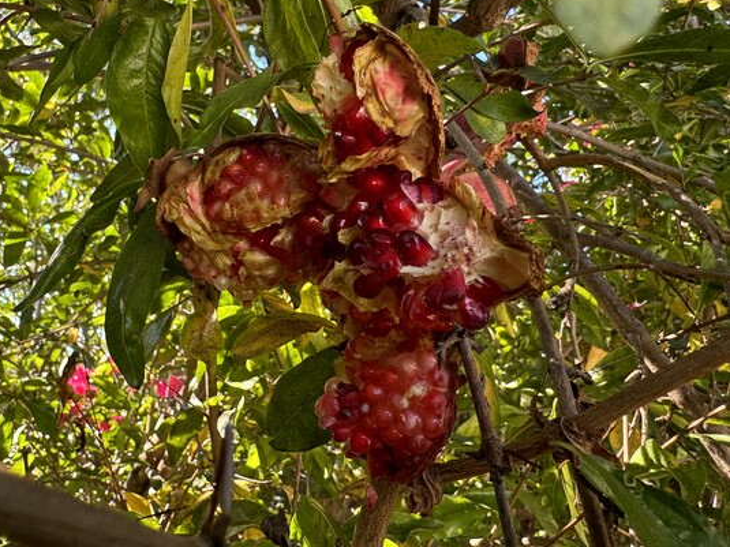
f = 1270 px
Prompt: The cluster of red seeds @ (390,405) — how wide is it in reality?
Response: 4.0 cm.

